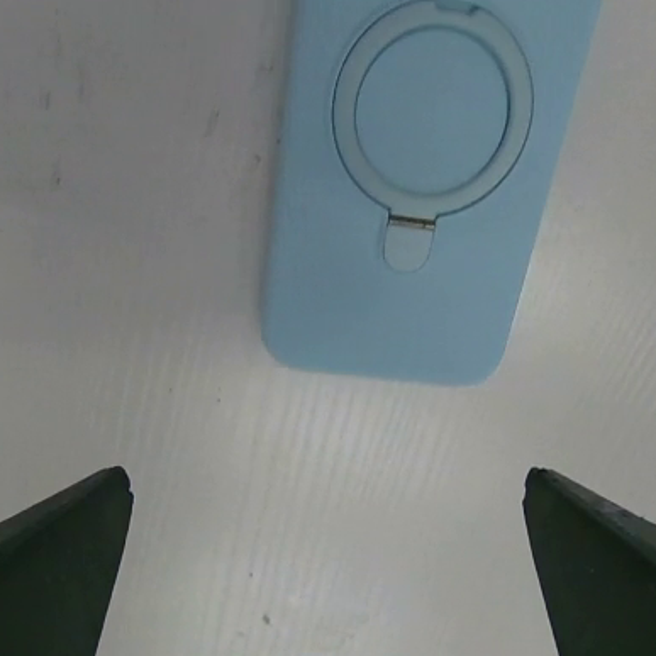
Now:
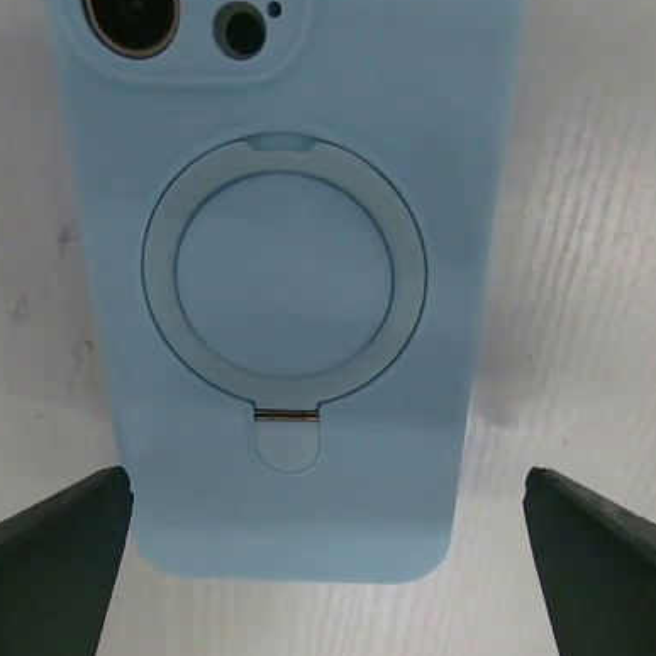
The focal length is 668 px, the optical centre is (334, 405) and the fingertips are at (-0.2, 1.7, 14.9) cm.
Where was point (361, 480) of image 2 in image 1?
[454, 285]
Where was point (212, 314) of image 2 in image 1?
[376, 131]
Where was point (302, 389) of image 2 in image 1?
[427, 202]
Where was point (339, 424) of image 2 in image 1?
[447, 236]
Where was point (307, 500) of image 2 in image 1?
[410, 298]
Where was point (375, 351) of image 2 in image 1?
[484, 177]
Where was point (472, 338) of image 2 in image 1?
[549, 182]
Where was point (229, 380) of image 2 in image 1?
[376, 188]
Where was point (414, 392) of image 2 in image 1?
[505, 214]
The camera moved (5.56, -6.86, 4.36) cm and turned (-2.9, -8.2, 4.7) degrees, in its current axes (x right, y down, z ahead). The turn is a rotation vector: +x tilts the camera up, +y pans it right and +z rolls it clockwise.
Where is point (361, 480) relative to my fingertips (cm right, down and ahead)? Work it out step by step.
Same point in image 1: (454, 285)
Lens distortion: small
Corrected for the turn = (454, 285) rotated by (2.9, 8.2, -4.7) degrees = (545, 231)
Shift in y = 231 - 480 = -249 px
Pixels from centre = 231 - 405 = -174 px
Depth = (focal length * move down - pixels from centre * move ahead) / shift = (668 * (-6.86) - (-174) * 4.36) / (-249) = (-4582.48 - (-758.64)) / (-249) = -3823.84 / (-249) = 15.4 cm
Right of the camera = (x - centre x) * depth / focal length = (361 - 334) * 15.4 / 668 = 0.6 cm
Down from the camera = (y - centre y) * depth / focal length = (480 - 405) * 15.4 / 668 = 1.7 cm
From the fingertips = (right, down, depth) - fingertips = (0.6, 1.7, 15.4) - (-0.2, 1.7, 14.9) = (0.8, 0.0, 0.5) cm
Between the fingers? yes
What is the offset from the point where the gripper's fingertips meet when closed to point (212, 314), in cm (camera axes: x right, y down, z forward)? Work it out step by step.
Same point in image 1: (376, 131)
Lens distortion: small
Corrected for the turn = (376, 131) rotated by (2.9, 8.2, -4.7) degrees = (450, 79)
Shift in x = 450 - 212 = 238 px
Pixels from centre = 450 - 334 = 116 px
Depth = (focal length * move right - pixels from centre * move ahead) / shift = (668 * 5.56 - 116 * 4.36) / 238 = (3714.08 - 505.76) / 238 = 3208.32 / 238 = 13.5 cm
Right of the camera = (x - centre x) * depth / focal length = (212 - 334) * 13.5 / 668 = -2.5 cm
Down from the camera = (y - centre y) * depth / focal length = (314 - 405) * 13.5 / 668 = -1.8 cm
From the fingertips = (right, down, depth) - fingertips = (-2.5, -1.8, 13.5) - (-0.2, 1.7, 14.9) = (-2.3, -3.5, -1.4) cm
Between the fingers? no
